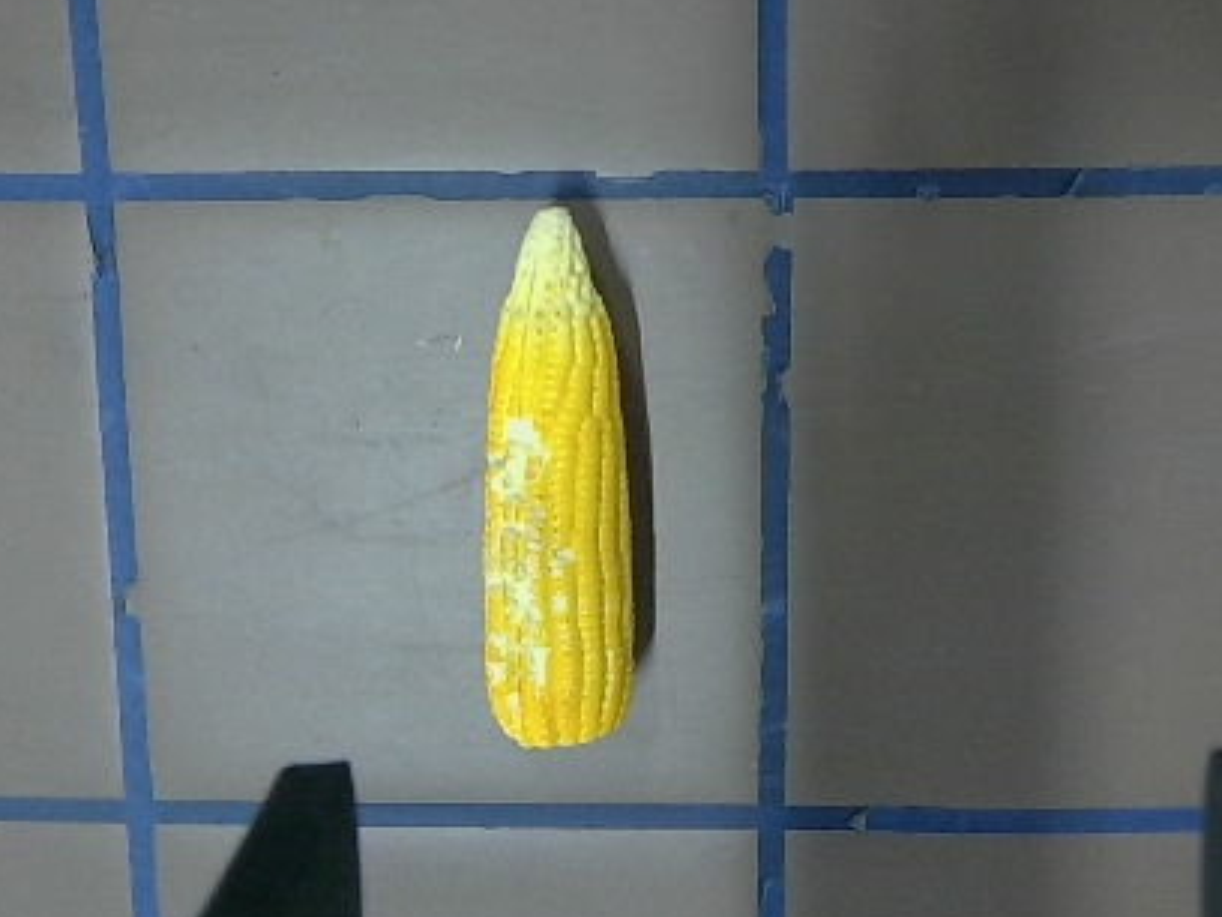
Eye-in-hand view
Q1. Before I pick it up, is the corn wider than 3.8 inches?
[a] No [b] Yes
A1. [a]

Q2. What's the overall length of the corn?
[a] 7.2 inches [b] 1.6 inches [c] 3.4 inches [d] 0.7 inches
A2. [a]

